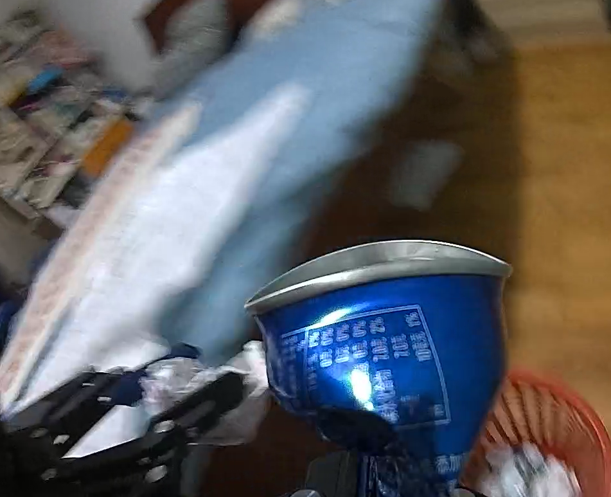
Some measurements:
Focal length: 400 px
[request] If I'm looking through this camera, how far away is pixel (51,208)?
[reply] 207.8 cm
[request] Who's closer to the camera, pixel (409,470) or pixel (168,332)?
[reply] Pixel (409,470)
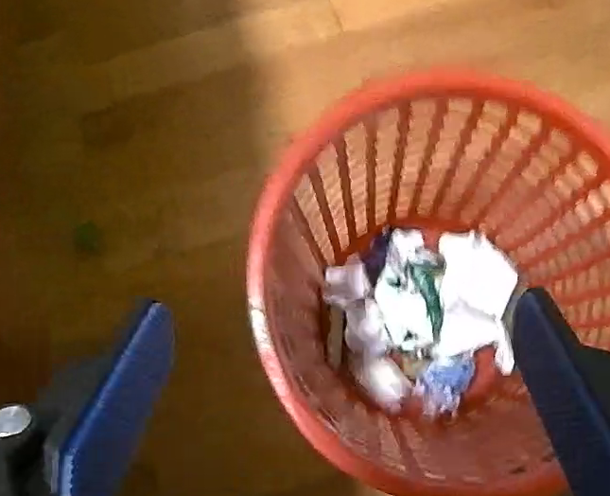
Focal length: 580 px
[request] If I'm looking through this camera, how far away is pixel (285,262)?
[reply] 39.6 cm
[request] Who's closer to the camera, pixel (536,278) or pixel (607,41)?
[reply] Pixel (536,278)
